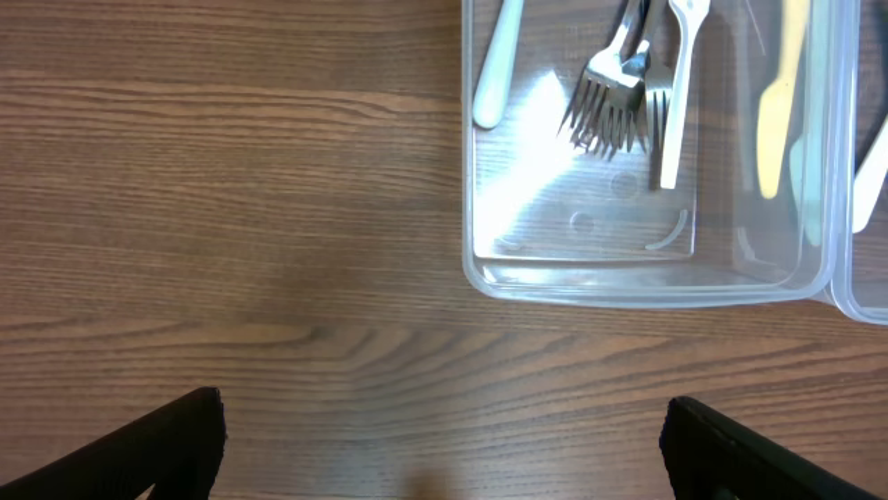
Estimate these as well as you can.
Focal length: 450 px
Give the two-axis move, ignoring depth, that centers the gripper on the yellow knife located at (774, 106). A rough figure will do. 228 millimetres right and 27 millimetres up to line up with the yellow knife located at (774, 106).
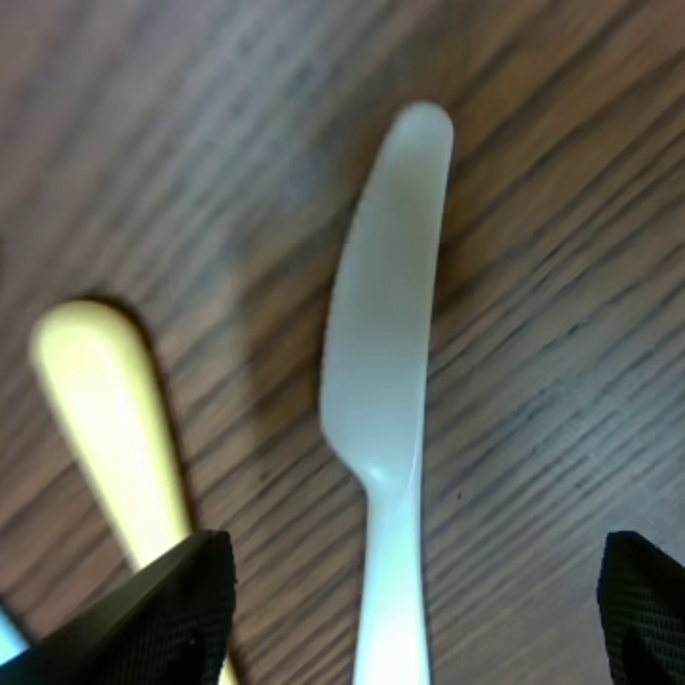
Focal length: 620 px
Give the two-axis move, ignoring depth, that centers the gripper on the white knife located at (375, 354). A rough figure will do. 7 millimetres left and 13 millimetres up to line up with the white knife located at (375, 354).
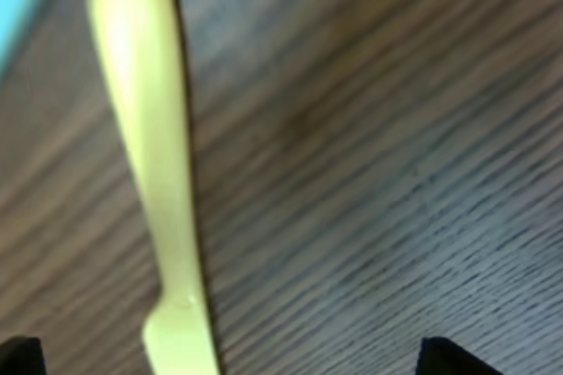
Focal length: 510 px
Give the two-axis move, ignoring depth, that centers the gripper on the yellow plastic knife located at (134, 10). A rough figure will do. 23 millimetres left and 57 millimetres up to line up with the yellow plastic knife located at (134, 10).
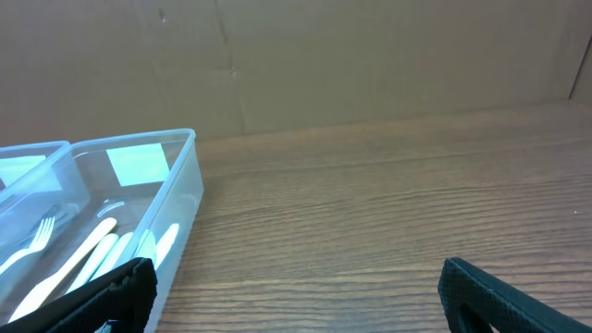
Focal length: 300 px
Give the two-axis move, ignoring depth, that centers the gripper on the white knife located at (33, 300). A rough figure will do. 269 millimetres left and 183 millimetres down to line up with the white knife located at (33, 300).
